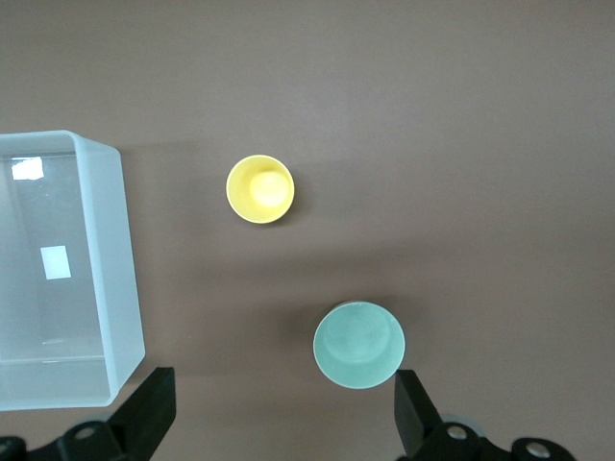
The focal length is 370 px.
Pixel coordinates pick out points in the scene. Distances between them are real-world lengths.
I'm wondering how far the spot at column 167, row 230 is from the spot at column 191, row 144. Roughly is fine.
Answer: About 123 millimeters, straight-line.
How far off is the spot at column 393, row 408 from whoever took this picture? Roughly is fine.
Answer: Roughly 549 millimeters from the viewpoint.
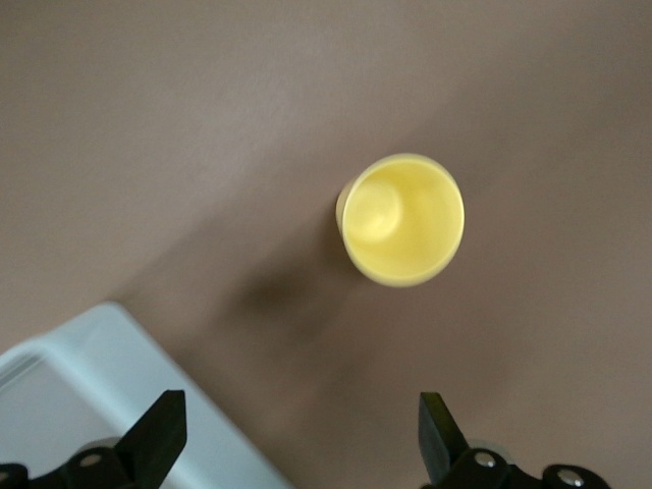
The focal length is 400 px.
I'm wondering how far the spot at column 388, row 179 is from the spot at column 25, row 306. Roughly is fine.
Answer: About 286 millimeters, straight-line.
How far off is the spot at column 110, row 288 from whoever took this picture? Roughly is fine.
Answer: Roughly 296 millimeters from the viewpoint.
